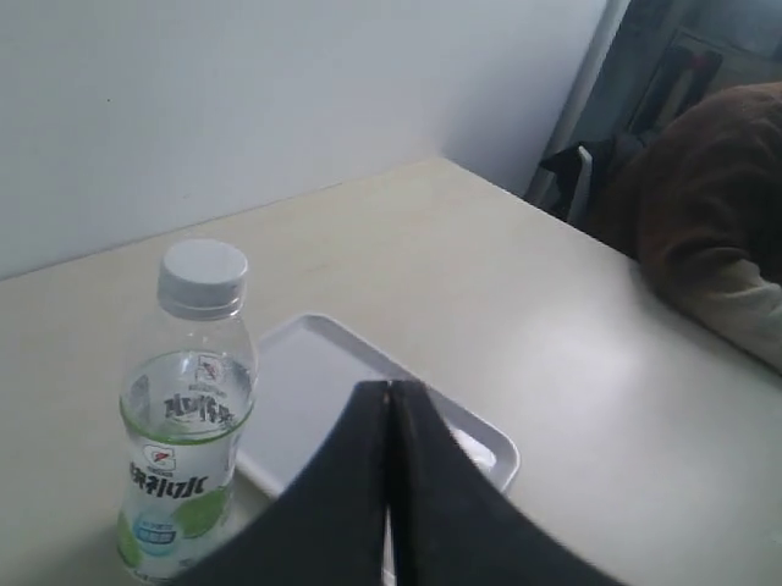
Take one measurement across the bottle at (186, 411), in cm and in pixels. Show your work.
Real size ≈ 6.6 cm
Endpoints: (119, 405), (249, 417)
Size in the image = √((249 − 119)² + (417 − 405)²) = 131 px
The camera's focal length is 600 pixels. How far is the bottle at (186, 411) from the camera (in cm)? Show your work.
Depth = focal length × real size ÷ size in the image = 600 × 6.6 ÷ 131 = 30.2 cm
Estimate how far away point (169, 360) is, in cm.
29.1
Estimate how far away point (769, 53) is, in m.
3.129
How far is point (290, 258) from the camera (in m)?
0.712
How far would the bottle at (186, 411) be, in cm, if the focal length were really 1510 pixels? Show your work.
Depth = focal length × real size ÷ size in the image = 1510 × 6.6 ÷ 131 = 76.1 cm
